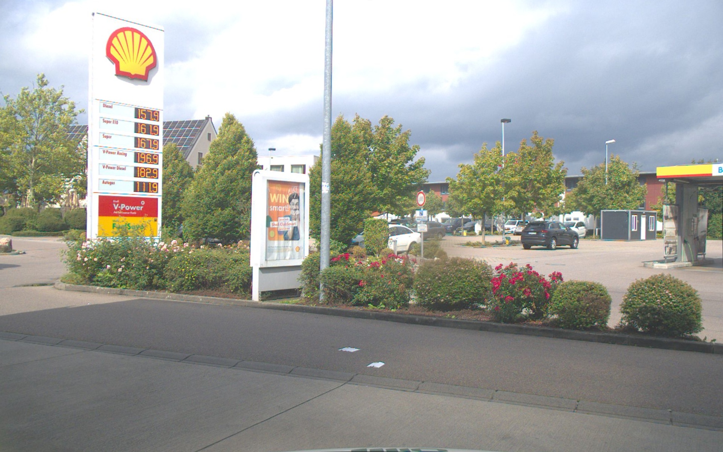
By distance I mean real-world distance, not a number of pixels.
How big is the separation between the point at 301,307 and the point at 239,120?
2434cm

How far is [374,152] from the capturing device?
31.4m

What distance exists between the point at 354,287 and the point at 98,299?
225 inches

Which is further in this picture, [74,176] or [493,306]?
[74,176]

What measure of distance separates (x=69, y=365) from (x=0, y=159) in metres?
72.2

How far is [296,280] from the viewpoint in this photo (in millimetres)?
13690

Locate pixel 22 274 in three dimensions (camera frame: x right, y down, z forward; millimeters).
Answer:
(-11187, 1612, 19684)

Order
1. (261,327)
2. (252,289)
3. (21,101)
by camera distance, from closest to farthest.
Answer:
(261,327) → (252,289) → (21,101)

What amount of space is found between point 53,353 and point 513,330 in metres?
6.31

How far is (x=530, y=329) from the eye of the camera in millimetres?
8947

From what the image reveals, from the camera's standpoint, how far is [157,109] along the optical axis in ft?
58.7

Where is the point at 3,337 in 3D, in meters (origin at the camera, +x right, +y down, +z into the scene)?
(-5.28, 1.59, 8.81)

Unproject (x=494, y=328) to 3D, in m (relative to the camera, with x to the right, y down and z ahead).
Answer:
(1.93, 1.54, 9.22)

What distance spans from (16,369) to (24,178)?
6543 centimetres

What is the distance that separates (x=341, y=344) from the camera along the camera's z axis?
318 inches

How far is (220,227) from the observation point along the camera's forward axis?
32.0 m

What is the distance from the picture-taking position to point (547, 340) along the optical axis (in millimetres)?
8391

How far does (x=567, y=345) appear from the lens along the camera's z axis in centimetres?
802

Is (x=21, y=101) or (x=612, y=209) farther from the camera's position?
(x=21, y=101)

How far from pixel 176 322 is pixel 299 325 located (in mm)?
2022

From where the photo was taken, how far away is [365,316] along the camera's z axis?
10454 mm

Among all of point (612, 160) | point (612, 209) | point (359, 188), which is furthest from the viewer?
point (612, 160)

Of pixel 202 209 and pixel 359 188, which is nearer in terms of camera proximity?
pixel 359 188
